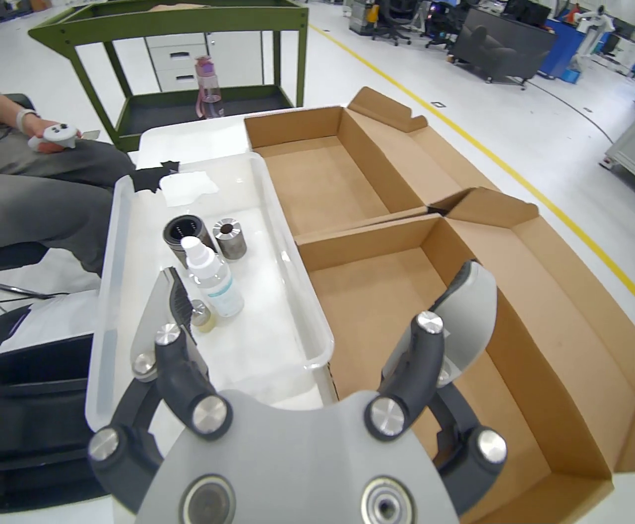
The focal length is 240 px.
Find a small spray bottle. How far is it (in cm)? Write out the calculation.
Location: (215, 280)
Edges: (195, 283), (228, 266)
Apparent size = √((228 − 195)² + (283 − 266)²) = 37 px
Actual size ≈ 3.6 cm
Depth = focal length × actual size / apparent size = 240 × 3.6 / 37 = 23.4 cm
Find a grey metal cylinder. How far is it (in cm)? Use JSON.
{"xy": [230, 238], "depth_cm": 32.1}
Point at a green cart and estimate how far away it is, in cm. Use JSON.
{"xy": [185, 21], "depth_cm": 58.5}
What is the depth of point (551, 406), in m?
0.222
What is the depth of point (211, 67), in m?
0.797
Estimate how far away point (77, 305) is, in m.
0.541
